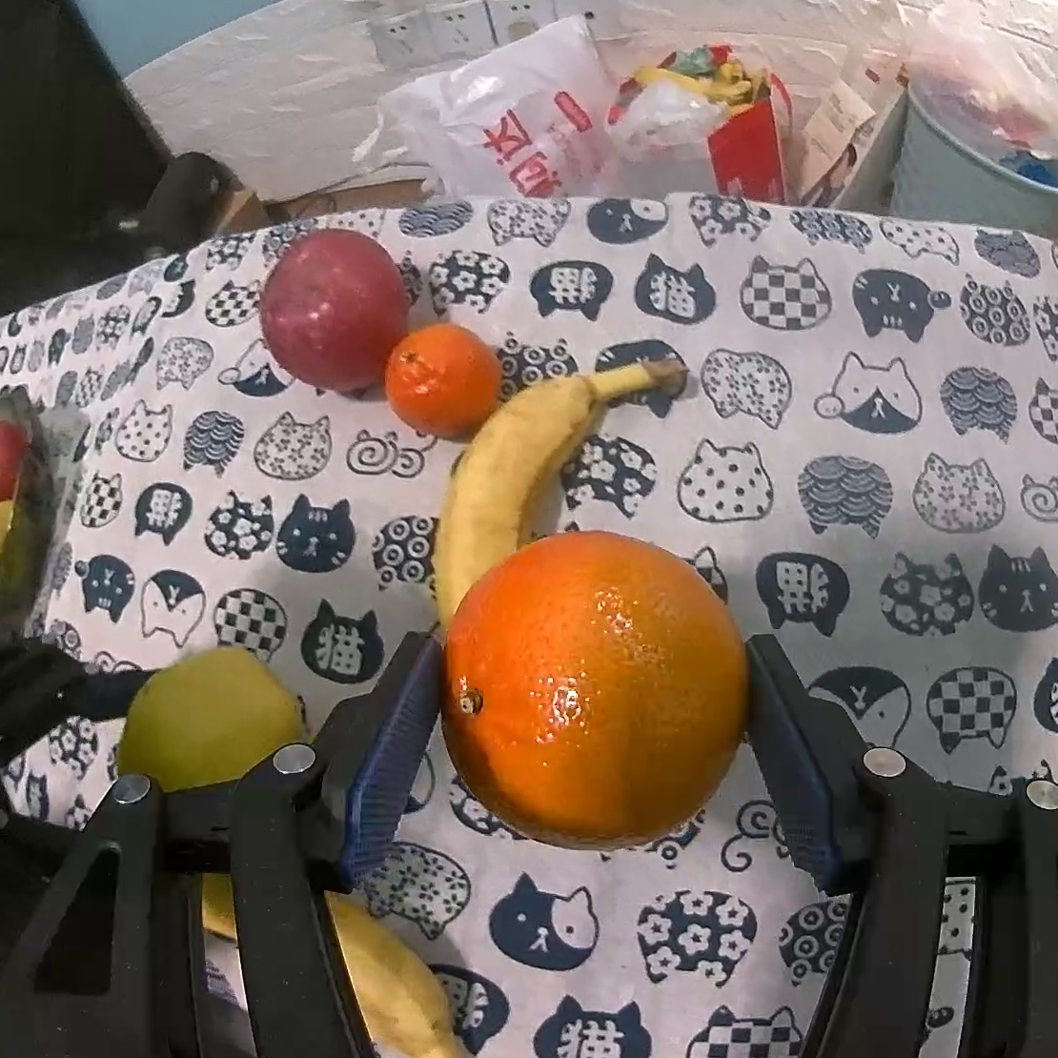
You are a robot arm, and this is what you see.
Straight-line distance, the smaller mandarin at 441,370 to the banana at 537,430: 4.4 cm.
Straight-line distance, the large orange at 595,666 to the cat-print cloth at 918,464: 19.6 cm.
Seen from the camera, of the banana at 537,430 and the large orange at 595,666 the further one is the banana.
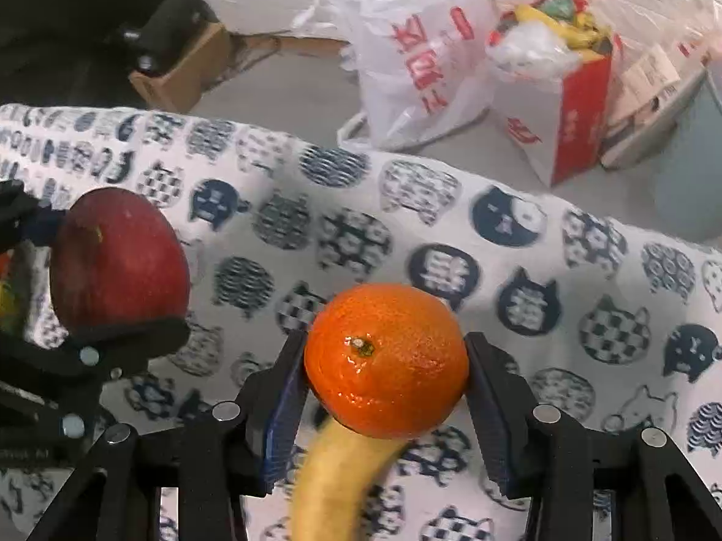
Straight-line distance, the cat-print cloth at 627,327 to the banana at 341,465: 15.7 cm.
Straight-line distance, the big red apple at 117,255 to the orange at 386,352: 10.4 cm.
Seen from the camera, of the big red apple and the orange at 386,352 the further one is the big red apple.
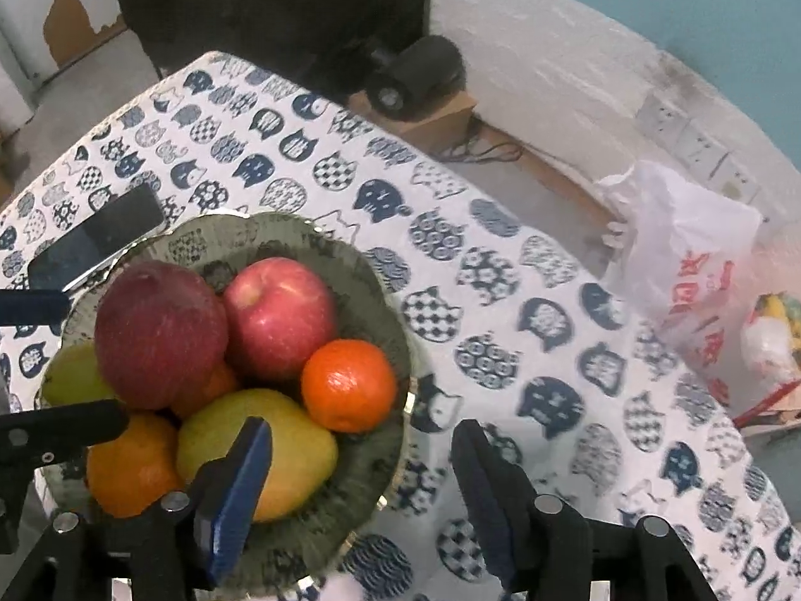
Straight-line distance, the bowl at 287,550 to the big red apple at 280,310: 13.8 cm.
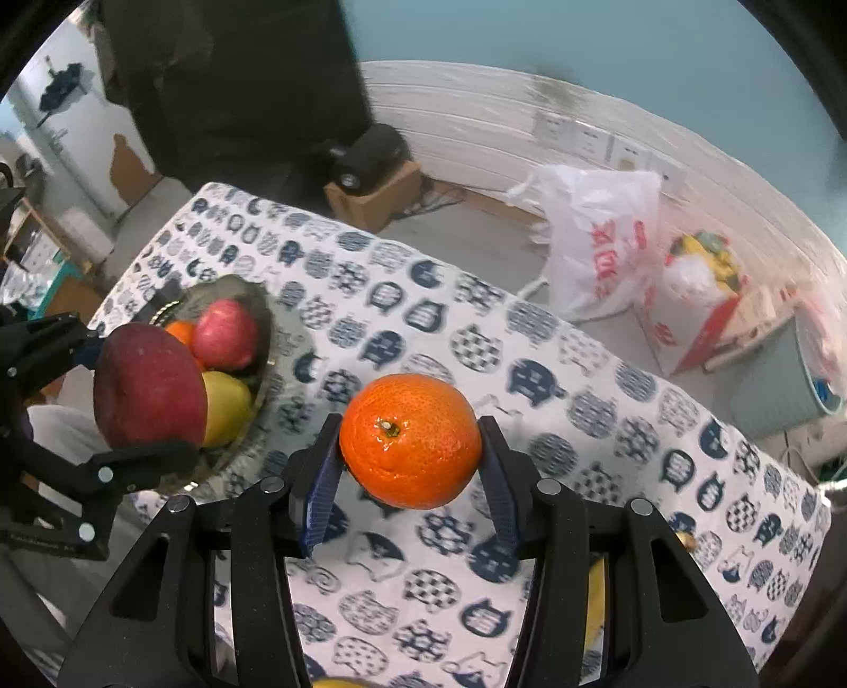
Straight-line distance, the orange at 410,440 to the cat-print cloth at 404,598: 19.2 cm.
